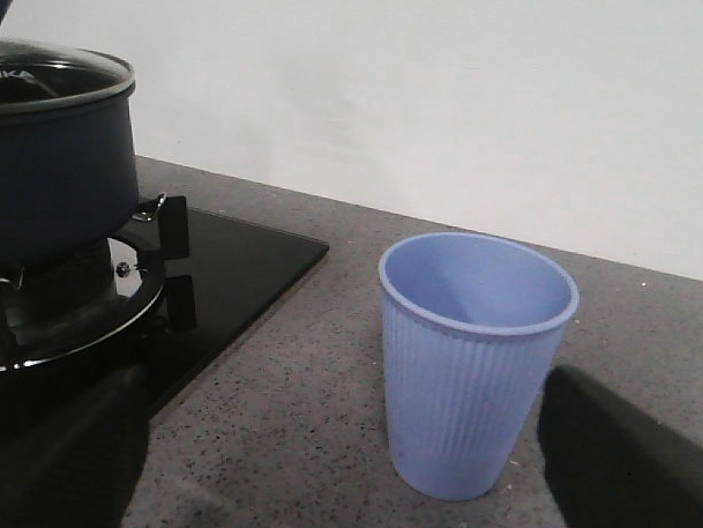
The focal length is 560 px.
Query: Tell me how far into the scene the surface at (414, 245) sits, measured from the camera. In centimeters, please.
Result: Roughly 26.9 centimeters.
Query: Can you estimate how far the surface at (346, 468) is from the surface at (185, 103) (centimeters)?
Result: About 45.4 centimeters apart.
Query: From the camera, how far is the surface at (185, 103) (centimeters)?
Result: The surface at (185, 103) sits about 60.3 centimeters away.
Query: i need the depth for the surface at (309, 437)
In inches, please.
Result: Around 11.8 inches.
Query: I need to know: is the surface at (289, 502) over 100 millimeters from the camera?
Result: yes
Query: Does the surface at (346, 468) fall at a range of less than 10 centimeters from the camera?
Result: no
